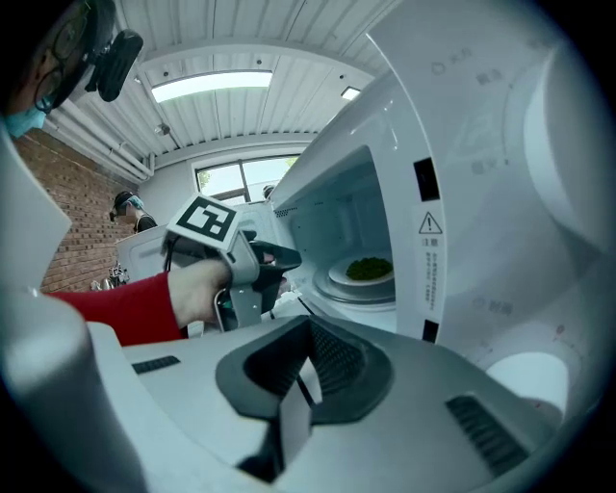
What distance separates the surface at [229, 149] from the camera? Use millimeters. 2182 mm.
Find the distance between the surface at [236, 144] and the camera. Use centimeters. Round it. 213 cm.
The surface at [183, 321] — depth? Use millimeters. 116 mm.
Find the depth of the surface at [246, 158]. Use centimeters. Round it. 248 cm.
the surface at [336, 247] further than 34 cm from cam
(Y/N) Y.
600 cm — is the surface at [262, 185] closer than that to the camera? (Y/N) Y.
